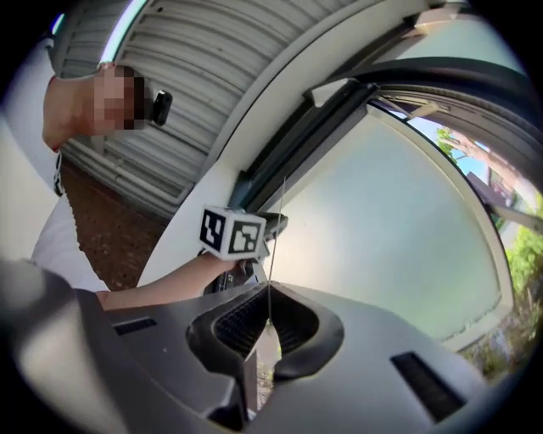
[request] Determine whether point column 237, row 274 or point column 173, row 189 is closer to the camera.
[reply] point column 237, row 274
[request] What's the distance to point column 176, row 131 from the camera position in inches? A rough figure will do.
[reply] 42 in
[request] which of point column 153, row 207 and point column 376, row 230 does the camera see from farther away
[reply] point column 153, row 207
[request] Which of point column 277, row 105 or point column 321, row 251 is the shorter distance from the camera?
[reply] point column 321, row 251
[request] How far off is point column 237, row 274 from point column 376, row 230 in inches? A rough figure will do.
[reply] 15 in
